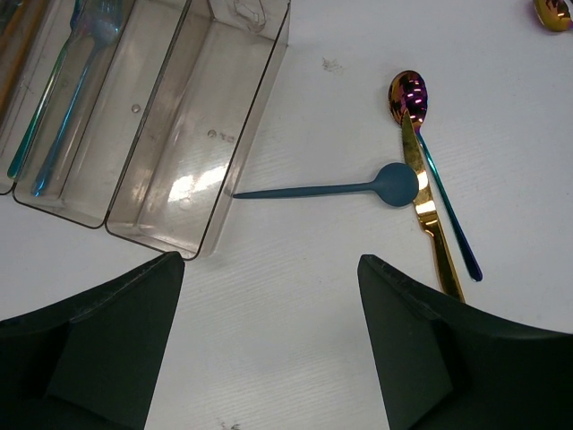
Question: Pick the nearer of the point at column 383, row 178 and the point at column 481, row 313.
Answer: point at column 481, row 313

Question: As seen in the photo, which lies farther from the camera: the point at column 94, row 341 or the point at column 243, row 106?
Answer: point at column 243, row 106

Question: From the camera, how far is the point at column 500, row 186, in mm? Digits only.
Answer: 333

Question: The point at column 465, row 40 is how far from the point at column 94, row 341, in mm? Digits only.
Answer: 399

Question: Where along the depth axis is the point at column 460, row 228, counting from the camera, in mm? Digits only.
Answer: 330

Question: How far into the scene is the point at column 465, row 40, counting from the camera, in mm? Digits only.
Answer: 341

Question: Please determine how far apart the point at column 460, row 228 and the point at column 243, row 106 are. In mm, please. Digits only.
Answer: 238

